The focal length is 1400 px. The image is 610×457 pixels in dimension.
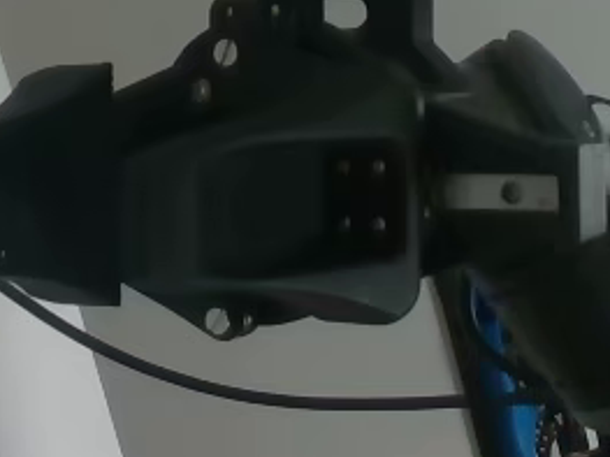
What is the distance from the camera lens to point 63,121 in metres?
0.26

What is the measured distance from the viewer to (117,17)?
0.81 meters

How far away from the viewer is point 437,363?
84.9 cm

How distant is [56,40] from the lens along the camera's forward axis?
81.6 cm

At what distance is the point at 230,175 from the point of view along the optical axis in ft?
0.80

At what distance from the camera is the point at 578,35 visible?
0.80m

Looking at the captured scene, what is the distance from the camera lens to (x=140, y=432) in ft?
2.85

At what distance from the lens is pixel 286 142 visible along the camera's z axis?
0.800 ft

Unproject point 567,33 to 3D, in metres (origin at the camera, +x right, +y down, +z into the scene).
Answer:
(0.151, -0.112, 0.802)

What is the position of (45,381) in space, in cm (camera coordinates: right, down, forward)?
(-13.5, 7.9, 74.6)

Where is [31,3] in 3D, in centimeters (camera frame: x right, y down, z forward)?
(-15.8, -13.0, 81.1)

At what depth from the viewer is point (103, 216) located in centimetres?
26.4
